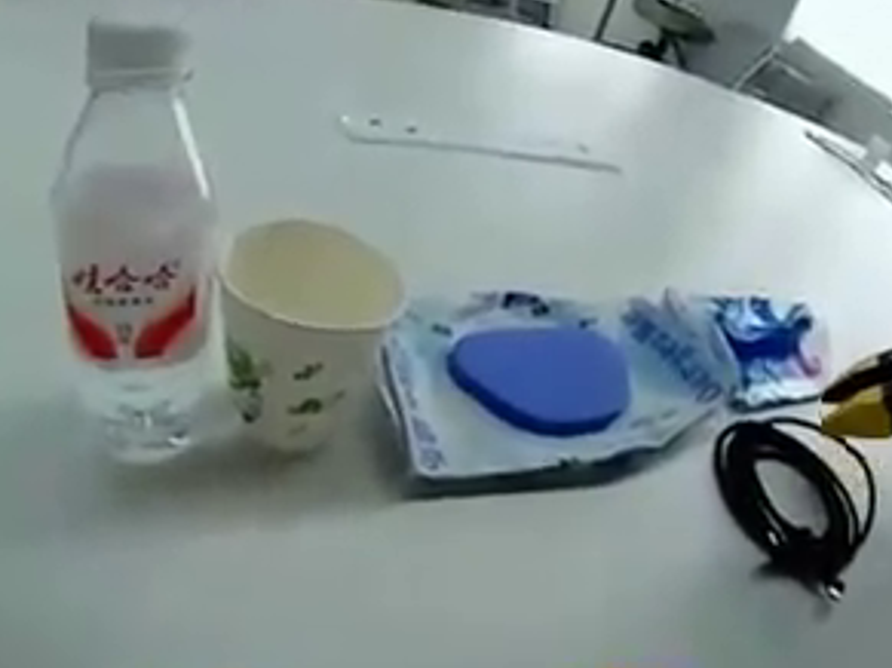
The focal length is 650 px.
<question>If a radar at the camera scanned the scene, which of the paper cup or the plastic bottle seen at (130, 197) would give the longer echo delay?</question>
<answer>The paper cup.</answer>
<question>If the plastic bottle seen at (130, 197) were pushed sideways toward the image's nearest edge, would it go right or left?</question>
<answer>Left.</answer>
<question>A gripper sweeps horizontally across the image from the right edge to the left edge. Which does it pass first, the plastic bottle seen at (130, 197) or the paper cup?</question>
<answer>The paper cup.</answer>
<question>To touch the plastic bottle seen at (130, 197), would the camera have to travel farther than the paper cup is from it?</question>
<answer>No.</answer>
